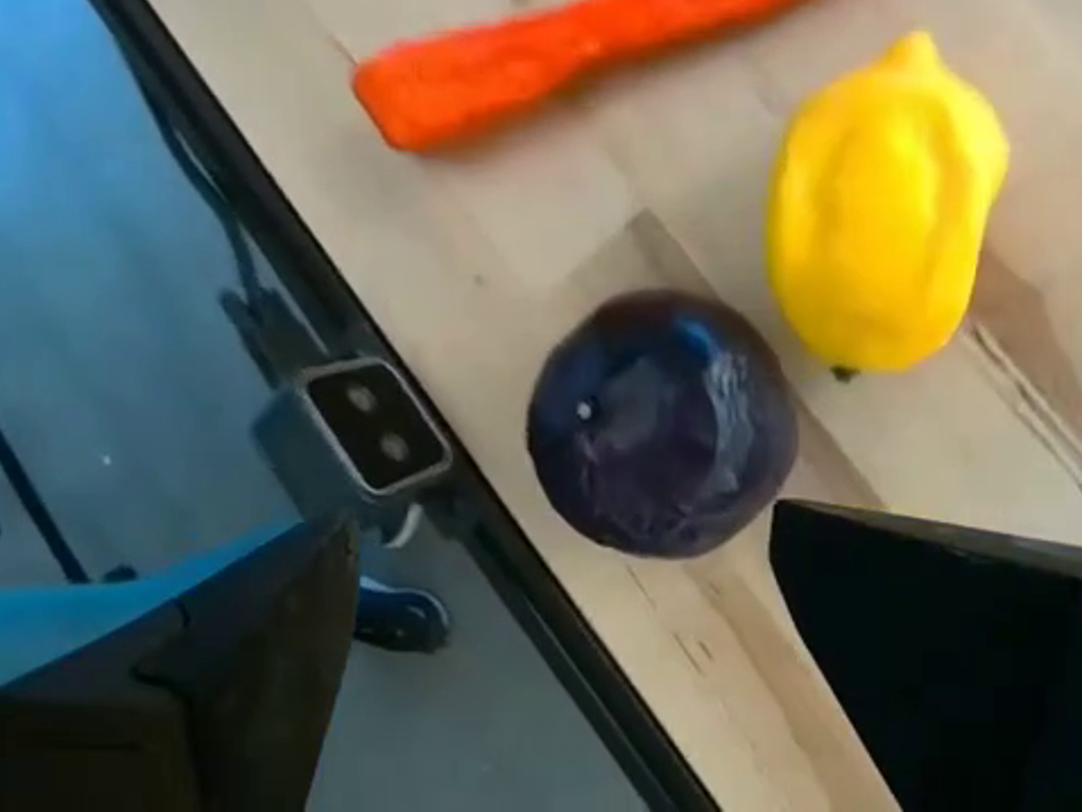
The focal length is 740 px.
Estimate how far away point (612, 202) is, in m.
0.21
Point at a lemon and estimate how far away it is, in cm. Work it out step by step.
Position in the image: (886, 202)
Opposite edges: (774, 172), (986, 230)
Size in pixels = √((986 - 774)² + (230 - 172)²) = 220 px
Actual size ≈ 4.3 cm
Depth = focal length · actual size / size in pixels = 740 · 4.3 / 220 = 14.5 cm
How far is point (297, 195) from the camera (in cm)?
26.0
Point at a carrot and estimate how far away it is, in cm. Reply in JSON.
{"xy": [542, 62], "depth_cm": 19.6}
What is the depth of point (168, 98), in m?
0.28
